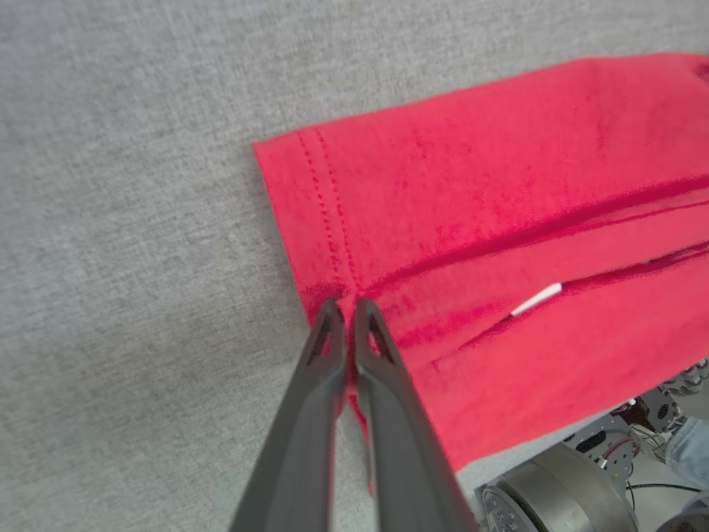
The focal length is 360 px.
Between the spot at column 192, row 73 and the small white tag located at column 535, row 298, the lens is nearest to the spot at column 192, row 73.
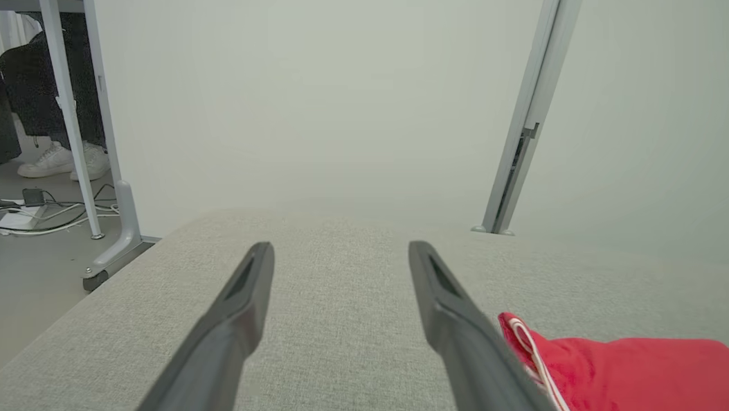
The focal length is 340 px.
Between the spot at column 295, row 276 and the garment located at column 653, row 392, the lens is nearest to the garment located at column 653, row 392.
